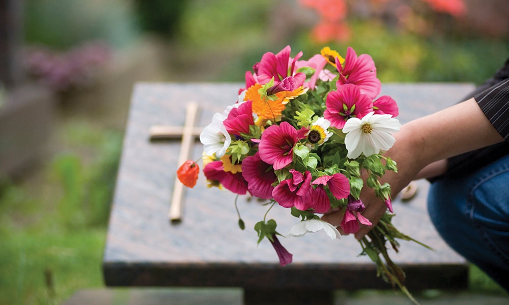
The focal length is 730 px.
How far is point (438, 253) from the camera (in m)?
1.227
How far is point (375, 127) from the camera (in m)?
0.883
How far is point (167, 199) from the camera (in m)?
1.340
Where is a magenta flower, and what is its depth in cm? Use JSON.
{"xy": [359, 73], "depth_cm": 96.0}
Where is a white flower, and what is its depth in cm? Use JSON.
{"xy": [369, 134], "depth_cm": 88.5}
